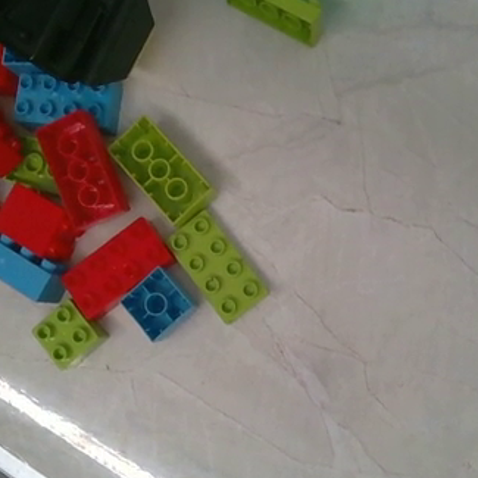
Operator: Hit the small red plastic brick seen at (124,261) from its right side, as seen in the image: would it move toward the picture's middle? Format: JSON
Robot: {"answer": "no"}
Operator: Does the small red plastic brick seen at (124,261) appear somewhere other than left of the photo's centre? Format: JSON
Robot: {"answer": "no"}
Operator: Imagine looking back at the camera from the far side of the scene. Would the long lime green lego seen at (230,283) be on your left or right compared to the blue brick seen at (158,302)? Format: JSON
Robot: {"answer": "left"}
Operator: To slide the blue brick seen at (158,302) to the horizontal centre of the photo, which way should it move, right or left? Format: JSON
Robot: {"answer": "right"}
